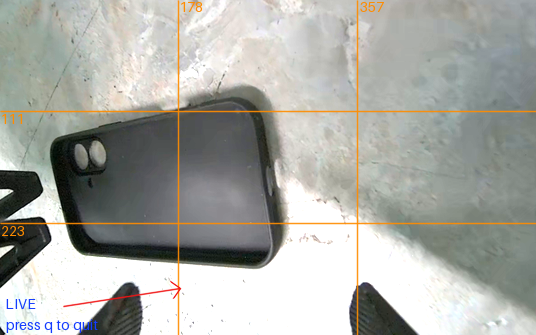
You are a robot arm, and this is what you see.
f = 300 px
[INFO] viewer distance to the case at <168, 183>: 16.6 cm
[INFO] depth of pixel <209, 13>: 13.7 cm
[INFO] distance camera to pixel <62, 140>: 18.6 cm
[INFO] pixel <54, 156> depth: 18.9 cm
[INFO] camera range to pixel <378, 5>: 11.0 cm
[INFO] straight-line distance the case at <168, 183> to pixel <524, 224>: 14.9 cm
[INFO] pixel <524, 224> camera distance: 10.9 cm
